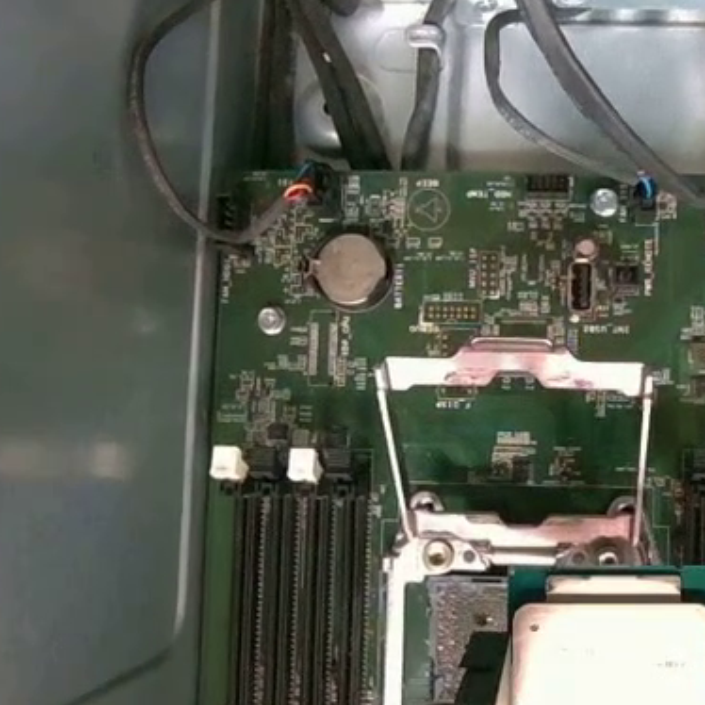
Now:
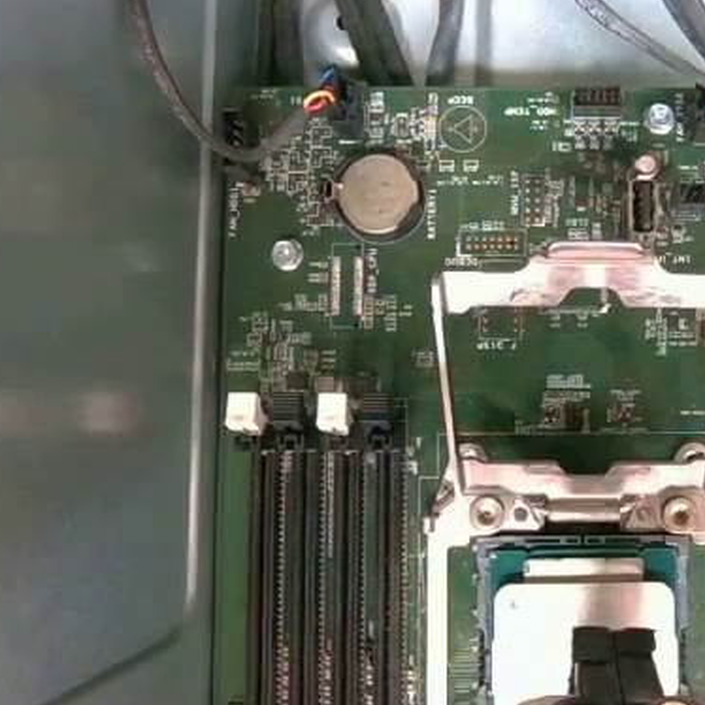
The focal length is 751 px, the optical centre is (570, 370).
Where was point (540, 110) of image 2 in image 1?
[497, 193]
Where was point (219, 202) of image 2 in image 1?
[214, 272]
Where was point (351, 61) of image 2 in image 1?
[335, 143]
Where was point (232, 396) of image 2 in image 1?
[217, 449]
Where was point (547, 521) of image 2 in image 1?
[492, 563]
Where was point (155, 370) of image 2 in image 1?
[151, 427]
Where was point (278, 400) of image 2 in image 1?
[256, 453]
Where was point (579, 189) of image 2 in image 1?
[531, 265]
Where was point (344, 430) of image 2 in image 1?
[313, 481]
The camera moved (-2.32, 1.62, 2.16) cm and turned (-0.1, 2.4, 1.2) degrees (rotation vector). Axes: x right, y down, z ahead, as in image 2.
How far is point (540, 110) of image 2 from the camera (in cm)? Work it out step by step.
Match in image 1: (497, 193)
Lens distortion: small
With the camera's turn undone = (497, 193) rotated by (0.1, -2.4, -1.2) degrees = (461, 193)
Parallax in y = 193 - 110 = 83 px
Pixels from centre = 193 - 370 = -177 px
Depth = (focal length * move down - pixels from centre * move ahead) / parallax = (751 * 1.62 - (-177) * 2.16) / 83 = (1216.62 - (-382.32)) / 83 = 1598.94 / 83 = 19.3 cm
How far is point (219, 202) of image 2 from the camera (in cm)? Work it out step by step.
Match in image 1: (214, 272)
Lens distortion: small
With the camera's turn undone = (214, 272) rotated by (0.1, -2.4, -1.2) degrees = (173, 277)
Parallax in y = 277 - 202 = 75 px
Pixels from centre = 277 - 370 = -93 px
Depth = (focal length * move down - pixels from centre * move ahead) / parallax = (751 * 1.62 - (-93) * 2.16) / 75 = (1216.62 - (-200.88)) / 75 = 1417.5 / 75 = 18.9 cm
